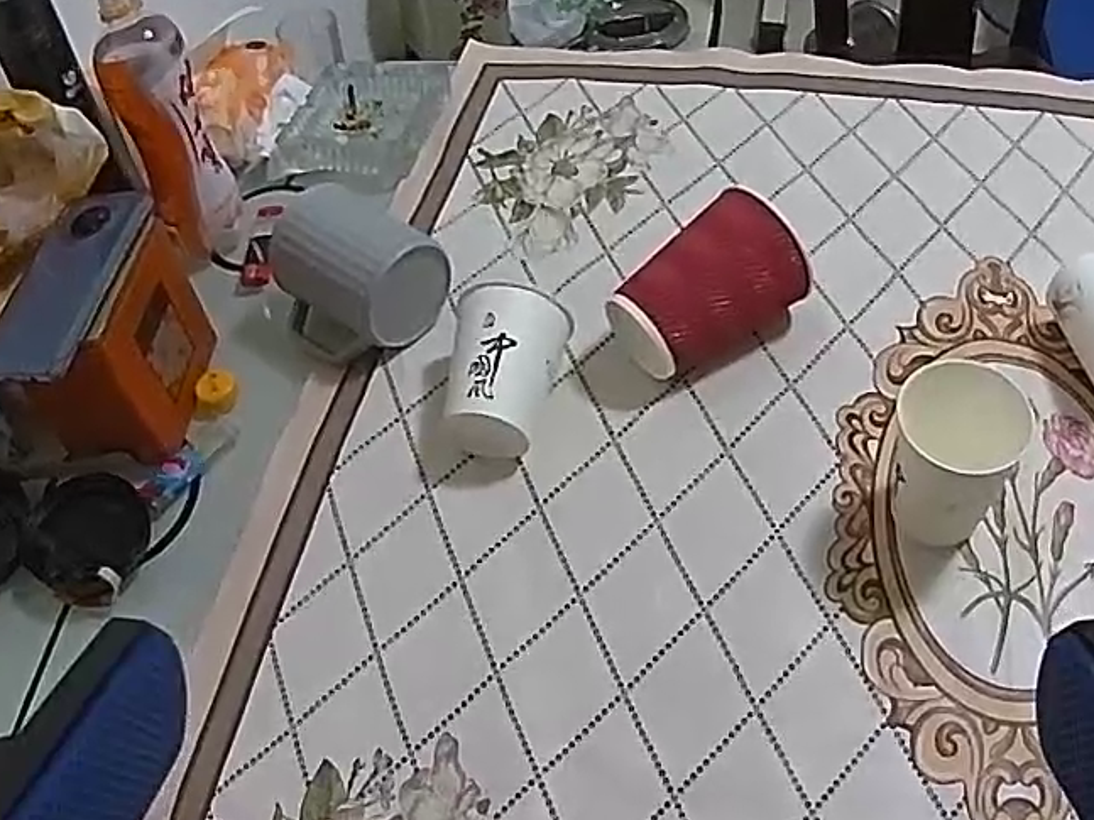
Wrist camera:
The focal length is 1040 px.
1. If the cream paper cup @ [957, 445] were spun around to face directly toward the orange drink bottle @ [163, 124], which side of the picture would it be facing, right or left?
left
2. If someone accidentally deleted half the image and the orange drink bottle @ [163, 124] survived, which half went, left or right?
right
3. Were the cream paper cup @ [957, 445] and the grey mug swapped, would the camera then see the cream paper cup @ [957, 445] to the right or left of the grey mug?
left
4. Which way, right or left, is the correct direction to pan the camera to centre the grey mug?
left
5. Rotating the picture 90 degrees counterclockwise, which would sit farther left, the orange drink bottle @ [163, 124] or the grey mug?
the orange drink bottle
